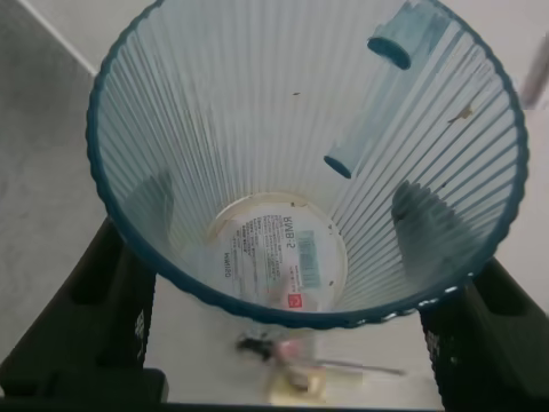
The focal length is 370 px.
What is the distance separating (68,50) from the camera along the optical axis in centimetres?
32.5

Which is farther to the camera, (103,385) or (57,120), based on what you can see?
(57,120)

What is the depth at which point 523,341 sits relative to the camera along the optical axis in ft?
0.24

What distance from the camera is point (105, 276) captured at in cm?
8.3

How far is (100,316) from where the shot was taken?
7.3 centimetres

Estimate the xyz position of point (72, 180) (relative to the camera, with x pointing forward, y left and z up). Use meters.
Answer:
(0.329, 0.186, 0.024)

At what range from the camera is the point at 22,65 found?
0.28 meters

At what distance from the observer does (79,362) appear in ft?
0.21

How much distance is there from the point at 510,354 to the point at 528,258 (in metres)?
0.51

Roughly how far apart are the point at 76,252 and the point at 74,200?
0.05m

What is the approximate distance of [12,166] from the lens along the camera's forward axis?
273 mm

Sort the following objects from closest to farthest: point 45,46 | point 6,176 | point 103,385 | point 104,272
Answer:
point 103,385 < point 104,272 < point 6,176 < point 45,46

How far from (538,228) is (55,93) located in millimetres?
538

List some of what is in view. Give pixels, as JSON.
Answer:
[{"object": "cup", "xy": [276, 149]}]

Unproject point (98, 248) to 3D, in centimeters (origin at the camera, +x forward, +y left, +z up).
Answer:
(8.6, 4.2, -1.0)

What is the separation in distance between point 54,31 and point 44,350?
0.34 meters

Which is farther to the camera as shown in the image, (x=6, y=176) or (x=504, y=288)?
(x=6, y=176)

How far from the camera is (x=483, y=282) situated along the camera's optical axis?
89 mm
